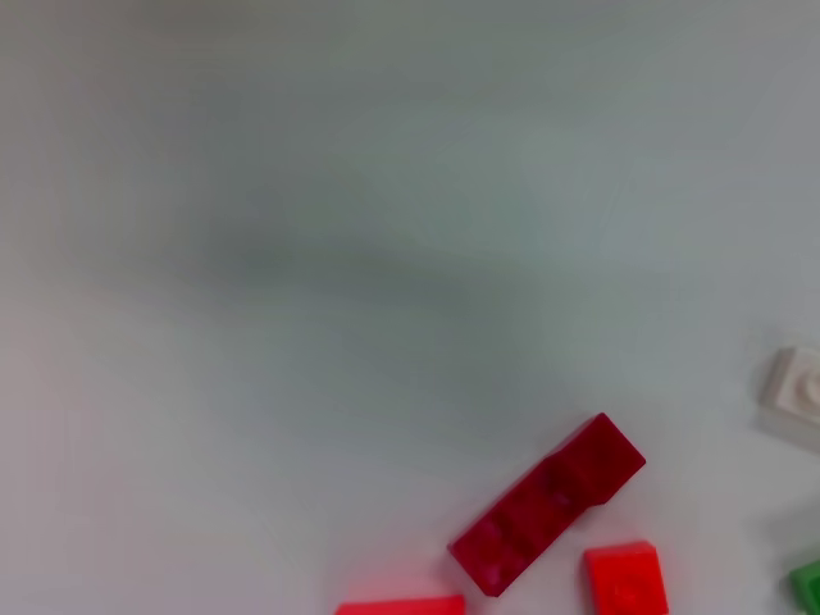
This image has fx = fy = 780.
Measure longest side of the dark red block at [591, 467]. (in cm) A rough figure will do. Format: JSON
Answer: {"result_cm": 5}
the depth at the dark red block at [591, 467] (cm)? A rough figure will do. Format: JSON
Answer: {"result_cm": 19}
